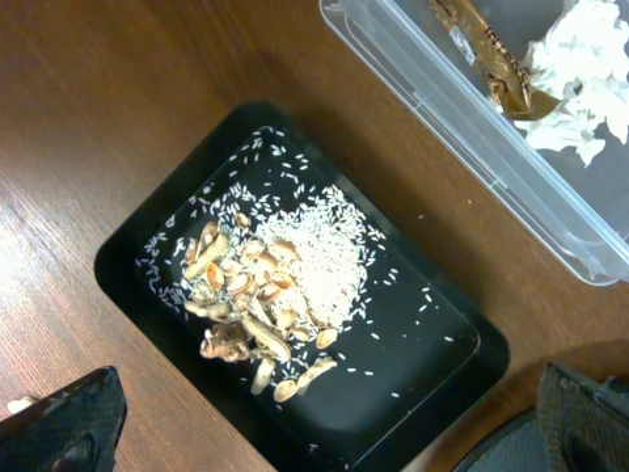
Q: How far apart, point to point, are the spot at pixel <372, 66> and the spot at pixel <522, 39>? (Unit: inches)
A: 4.6 in
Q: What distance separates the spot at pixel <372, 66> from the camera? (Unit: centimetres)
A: 33.4 cm
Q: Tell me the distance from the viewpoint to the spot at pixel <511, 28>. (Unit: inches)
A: 12.6 in
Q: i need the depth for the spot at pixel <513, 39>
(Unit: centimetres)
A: 32.1 cm
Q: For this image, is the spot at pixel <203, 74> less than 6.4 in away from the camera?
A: Nope
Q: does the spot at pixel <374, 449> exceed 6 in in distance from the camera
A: Yep
